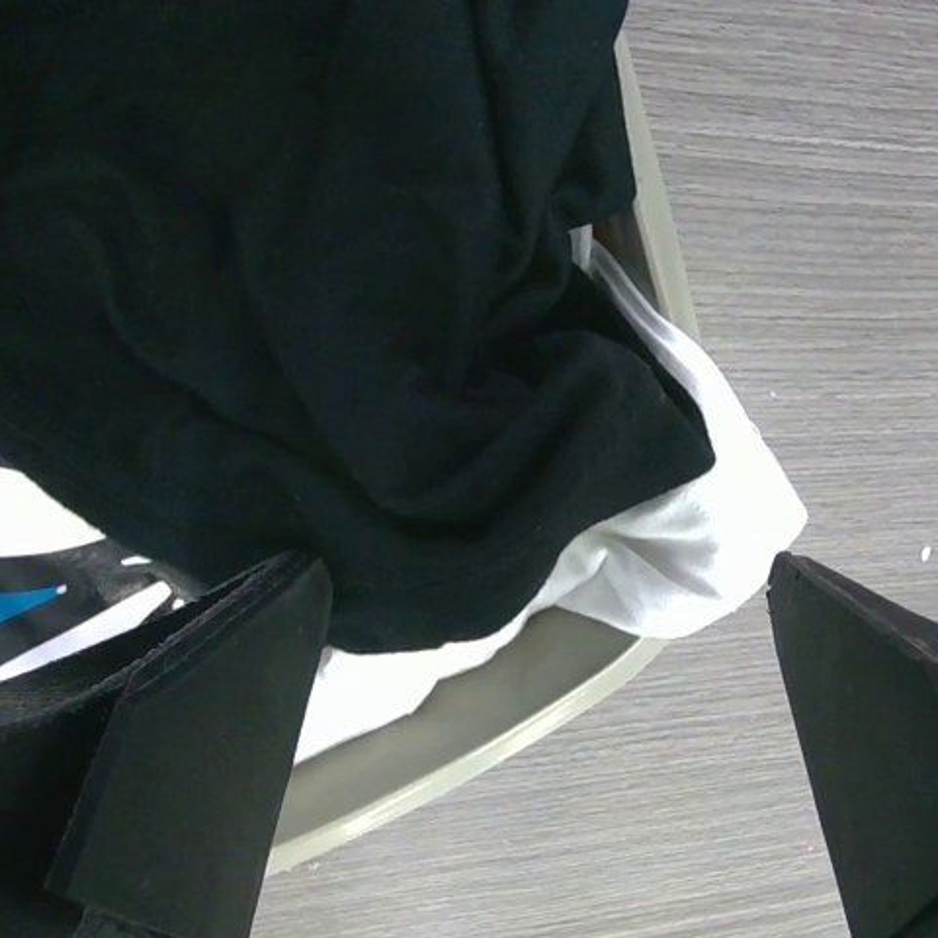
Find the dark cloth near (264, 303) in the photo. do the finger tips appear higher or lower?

Lower.

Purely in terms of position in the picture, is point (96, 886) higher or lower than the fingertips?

Lower.

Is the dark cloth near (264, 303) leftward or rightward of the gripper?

Left.

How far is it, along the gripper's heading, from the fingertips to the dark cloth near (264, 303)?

3.1 cm.

